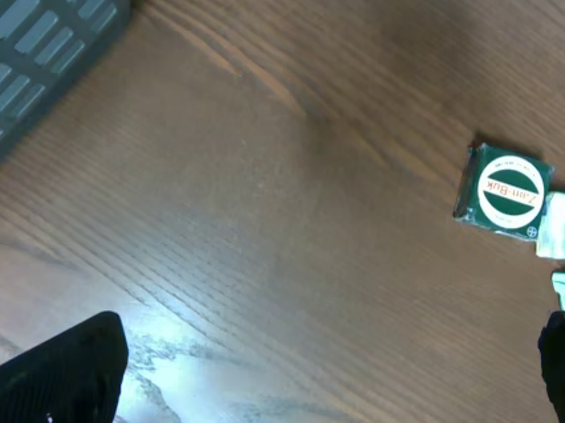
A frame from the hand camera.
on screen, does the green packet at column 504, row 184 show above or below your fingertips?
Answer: Above.
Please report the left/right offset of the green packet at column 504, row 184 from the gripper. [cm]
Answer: 13.4 cm right.
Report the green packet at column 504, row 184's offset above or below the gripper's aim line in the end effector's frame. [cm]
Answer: 7.3 cm down.
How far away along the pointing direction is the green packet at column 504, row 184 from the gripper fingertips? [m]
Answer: 0.226 m.
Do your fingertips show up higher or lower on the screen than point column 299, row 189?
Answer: Lower.
